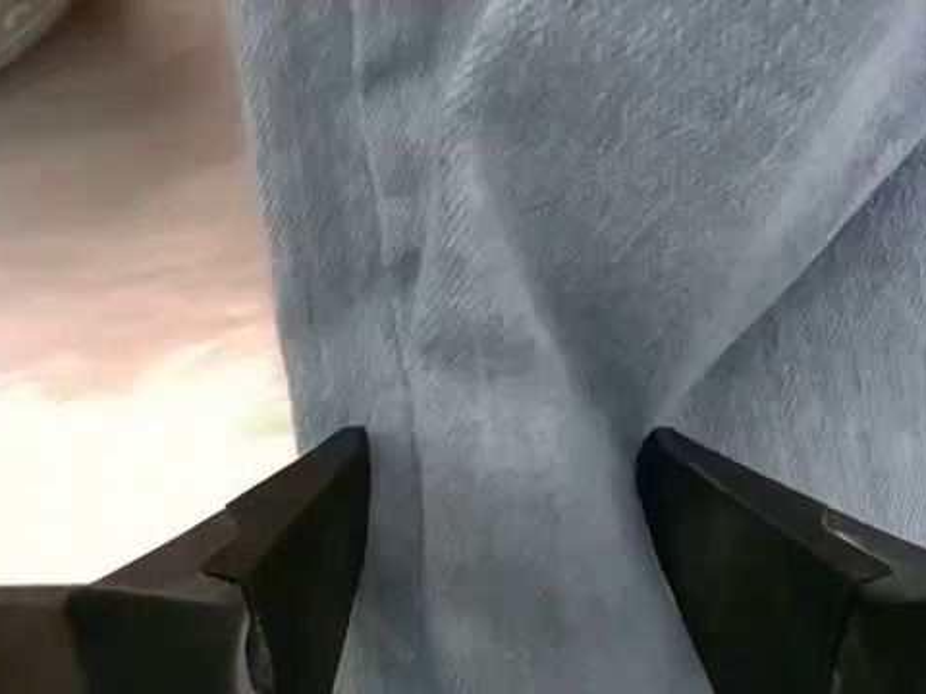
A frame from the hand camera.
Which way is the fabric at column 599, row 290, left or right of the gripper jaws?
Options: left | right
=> right
